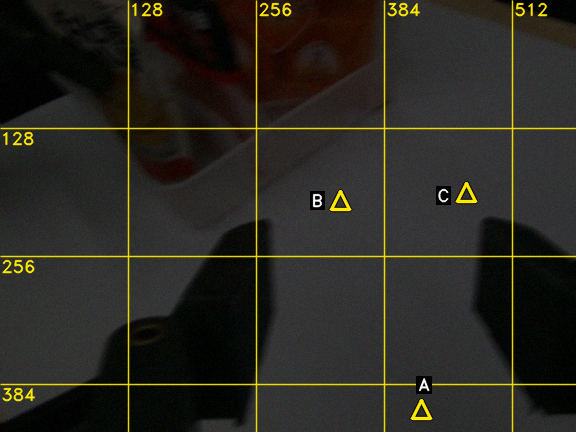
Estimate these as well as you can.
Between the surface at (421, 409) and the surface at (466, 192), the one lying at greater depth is the surface at (466, 192).
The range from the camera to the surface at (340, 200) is 30.6cm.
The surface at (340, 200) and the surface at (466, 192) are 8.9cm apart.
